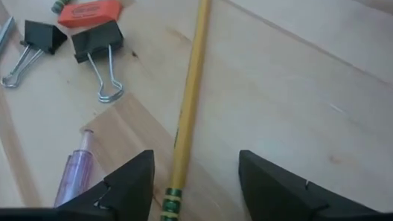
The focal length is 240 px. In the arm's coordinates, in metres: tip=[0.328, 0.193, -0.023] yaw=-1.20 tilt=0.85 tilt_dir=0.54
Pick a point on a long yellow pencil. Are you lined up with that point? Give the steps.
Long yellow pencil: pixel (188, 109)
Where the gripper would land if lowered straight down: (199, 162)
Gap right in the image ≈ -0.004 m
Gap up in the image ≈ 0.028 m
Image right, in the arm's axes = (cos(yaw), sin(yaw)) = (cos(-1.20), sin(-1.20)) = (0.362, -0.932)
Image up, in the arm's axes = (-sin(yaw), cos(yaw)) = (0.932, 0.362)
Move = gap right × image right + gap up × image up = -0.004 × (0.362, -0.932) + 0.028 × (0.932, 0.362) = (0.025, 0.014) m
Target = tip + move = (0.328, 0.193) + (0.025, 0.014) = (0.353, 0.207) m
Length of the move = √(0.025² + 0.014²) = 0.029 m
Lined up (within 0.02 m)? 0.029 ≥ 0.02, so no
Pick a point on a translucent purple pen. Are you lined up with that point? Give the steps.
Translucent purple pen: pixel (77, 173)
Where the gripper would land if lowered straight down: (199, 162)
Gap right in the image ≈ -0.058 m
Gap up in the image ≈ -0.004 m
Image right, in the arm's axes = (cos(yaw), sin(yaw)) = (cos(-1.20), sin(-1.20)) = (0.362, -0.932)
Image up, in the arm's axes = (-sin(yaw), cos(yaw)) = (0.932, 0.362)
Move = gap right × image right + gap up × image up = -0.058 × (0.362, -0.932) + (-0.004) × (0.932, 0.362) = (-0.025, 0.053) m
Target = tip + move = (0.328, 0.193) + (-0.025, 0.053) = (0.303, 0.246) m
Length of the move = √((-0.025)² + 0.053²) = 0.059 m
Lined up (within 0.02 m)? 0.059 ≥ 0.02, so no
